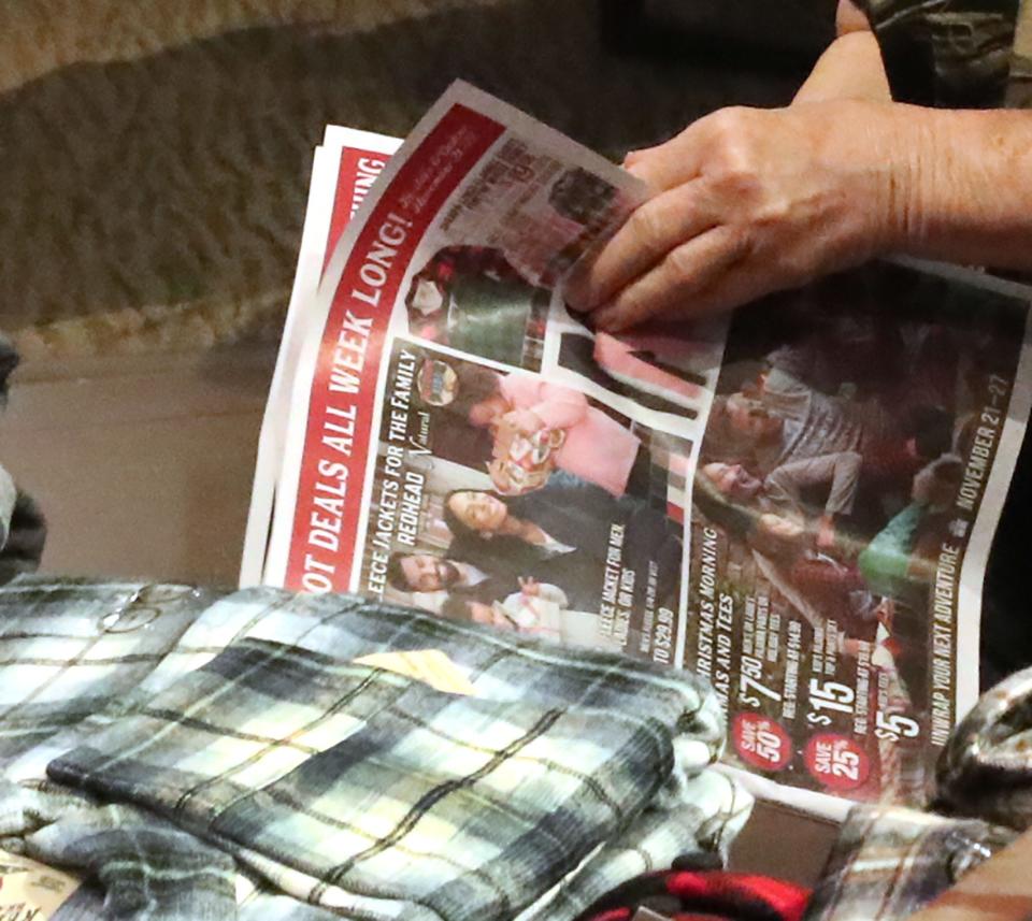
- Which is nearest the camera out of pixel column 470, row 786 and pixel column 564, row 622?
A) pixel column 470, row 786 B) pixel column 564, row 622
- A)
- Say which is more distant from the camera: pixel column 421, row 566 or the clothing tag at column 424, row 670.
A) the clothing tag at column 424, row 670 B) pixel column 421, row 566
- B)
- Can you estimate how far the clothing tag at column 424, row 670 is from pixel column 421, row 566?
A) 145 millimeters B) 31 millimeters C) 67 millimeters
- A)
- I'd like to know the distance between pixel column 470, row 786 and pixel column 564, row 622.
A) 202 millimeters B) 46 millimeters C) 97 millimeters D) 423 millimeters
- A)
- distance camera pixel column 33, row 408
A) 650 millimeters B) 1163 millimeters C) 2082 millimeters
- B)
